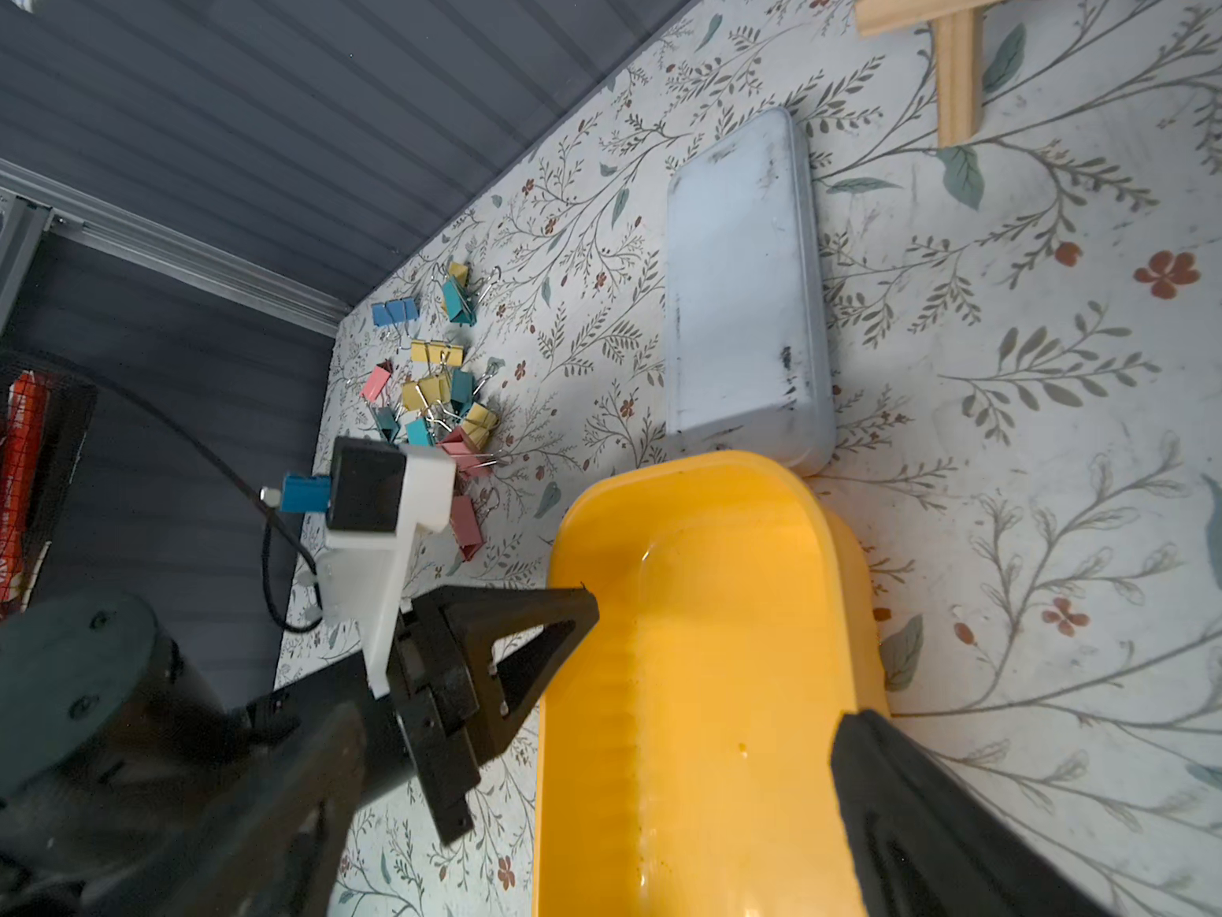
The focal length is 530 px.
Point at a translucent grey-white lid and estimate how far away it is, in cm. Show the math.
Position in the image: (740, 298)
Endpoints: (665, 292), (822, 290)
Size in pixels = sqrt((822 - 665)^2 + (292 - 290)^2) = 157 px
Physical size ≈ 9.2 cm
Distance from the camera = focal length * physical size / size in pixels = 530 * 9.2 / 157 = 31.1 cm
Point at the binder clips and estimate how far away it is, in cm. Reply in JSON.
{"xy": [442, 390], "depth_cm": 53.6}
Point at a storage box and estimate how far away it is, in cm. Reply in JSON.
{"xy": [729, 668], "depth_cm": 27.1}
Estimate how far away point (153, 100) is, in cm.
54.8
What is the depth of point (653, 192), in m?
0.408
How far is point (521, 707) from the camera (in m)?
0.250
